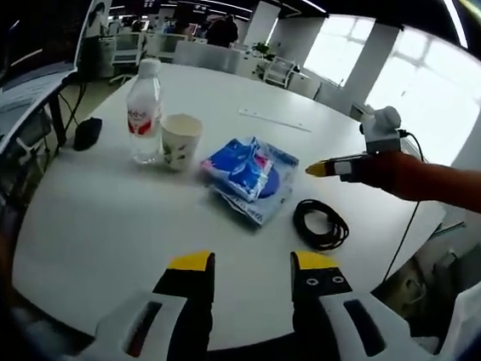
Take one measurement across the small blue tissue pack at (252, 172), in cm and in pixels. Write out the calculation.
Physical span ≈ 16.0 cm
Edges: (222, 148), (285, 200)
Span in the image = √((285 - 222)² + (200 - 148)²) = 82 px
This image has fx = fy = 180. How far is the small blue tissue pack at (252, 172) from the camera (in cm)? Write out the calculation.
Depth = focal length × physical span / span in the image = 180 × 16.0 / 82 = 35.1 cm
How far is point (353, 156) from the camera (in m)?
0.294
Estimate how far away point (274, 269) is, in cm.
22.2
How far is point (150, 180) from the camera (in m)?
0.254
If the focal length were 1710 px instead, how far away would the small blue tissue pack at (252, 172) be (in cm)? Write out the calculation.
Depth = focal length × physical span / span in the image = 1710 × 16.0 / 82 = 333.7 cm
